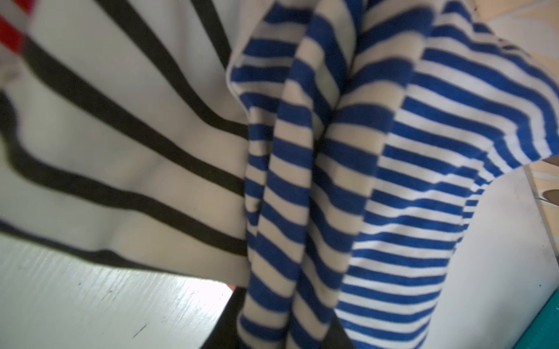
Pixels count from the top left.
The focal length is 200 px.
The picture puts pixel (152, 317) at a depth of 0.139 meters.
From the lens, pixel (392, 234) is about 0.102 meters away.
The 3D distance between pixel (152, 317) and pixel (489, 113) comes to 0.225 meters.
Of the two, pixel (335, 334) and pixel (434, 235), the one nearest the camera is pixel (335, 334).
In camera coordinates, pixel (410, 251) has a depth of 0.104 meters.
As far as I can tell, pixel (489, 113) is 0.084 meters from the camera.
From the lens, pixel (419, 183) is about 0.089 meters away.
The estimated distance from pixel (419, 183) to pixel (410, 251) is 0.038 meters.
